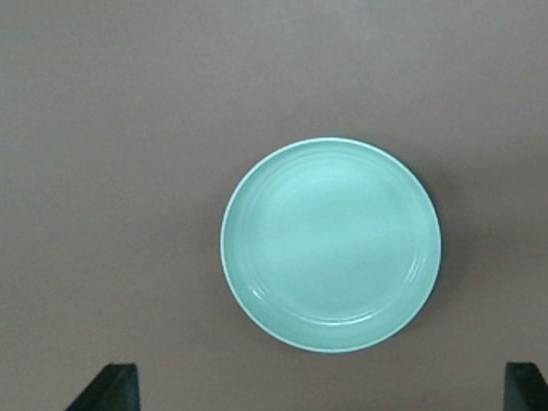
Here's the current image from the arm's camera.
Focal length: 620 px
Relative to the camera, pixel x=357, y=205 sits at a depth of 568 mm.
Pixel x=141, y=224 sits 613 mm from the camera.
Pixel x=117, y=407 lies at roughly 148 mm from the camera.
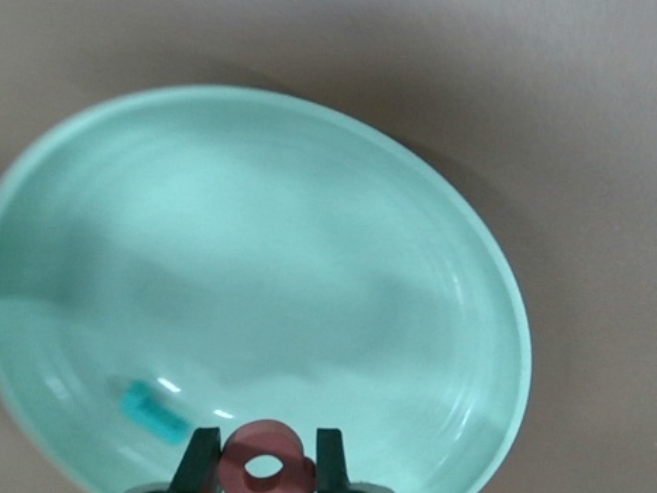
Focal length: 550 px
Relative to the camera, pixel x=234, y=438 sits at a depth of 155 mm.
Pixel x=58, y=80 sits 182 mm from the camera.
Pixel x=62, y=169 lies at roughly 178 mm from the camera.
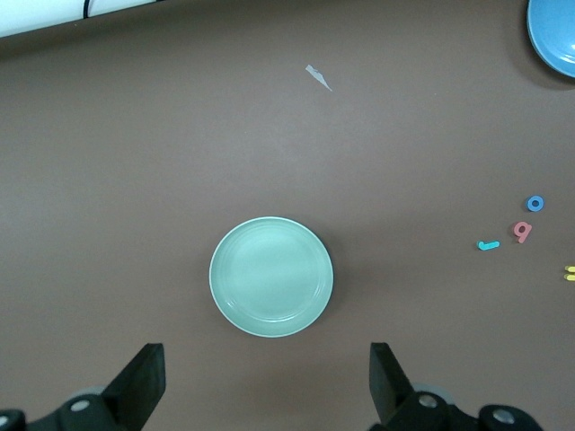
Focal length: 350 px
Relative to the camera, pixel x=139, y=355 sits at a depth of 137 mm.
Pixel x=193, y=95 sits 552 mm from the camera.
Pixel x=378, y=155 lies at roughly 552 mm from the camera.
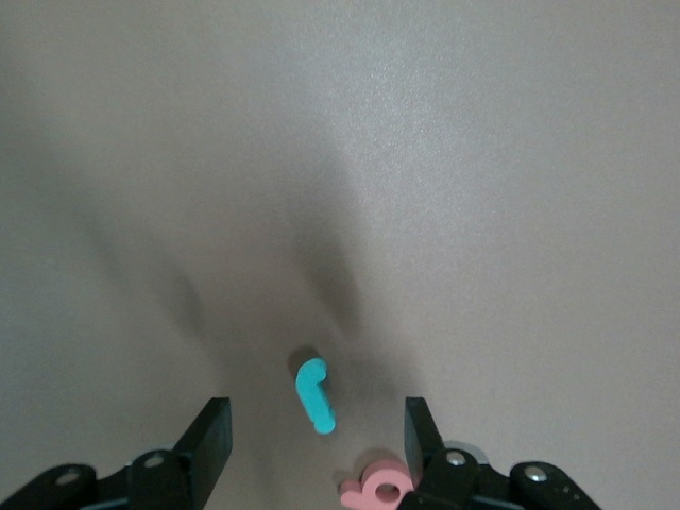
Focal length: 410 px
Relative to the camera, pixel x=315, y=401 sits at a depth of 175 mm.
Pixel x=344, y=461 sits 193 mm from the camera.
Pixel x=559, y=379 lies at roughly 191 mm from the camera.
